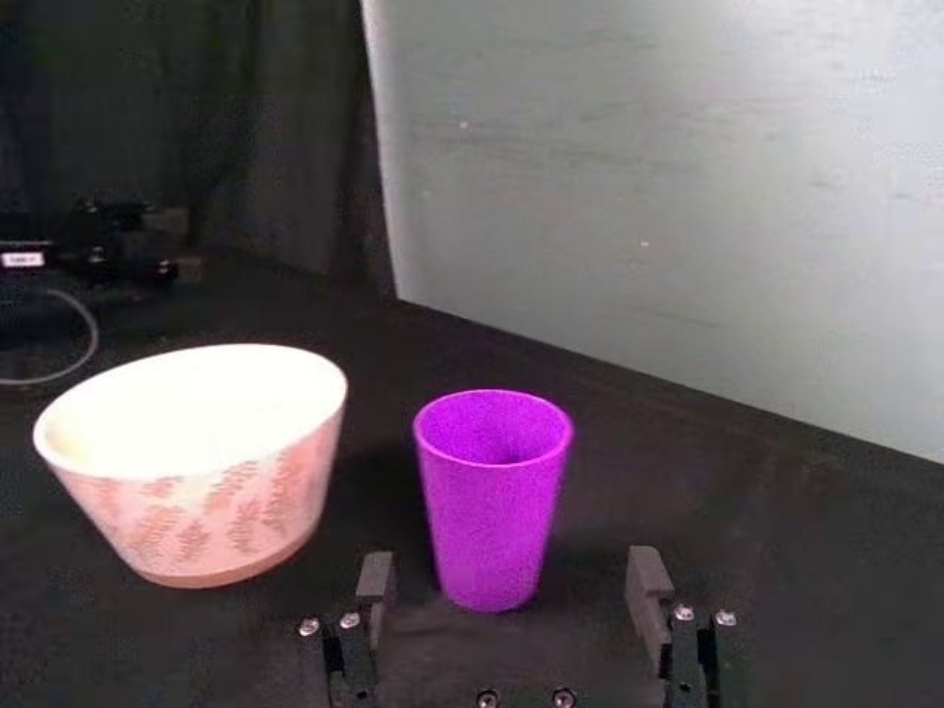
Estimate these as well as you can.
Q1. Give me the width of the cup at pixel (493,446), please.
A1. The true width of the cup at pixel (493,446) is 5.3cm.

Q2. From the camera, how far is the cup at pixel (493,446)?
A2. The cup at pixel (493,446) lies at roughly 28.1cm from the camera.

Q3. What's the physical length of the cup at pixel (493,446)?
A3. The physical length of the cup at pixel (493,446) comes to roughly 9.8cm.

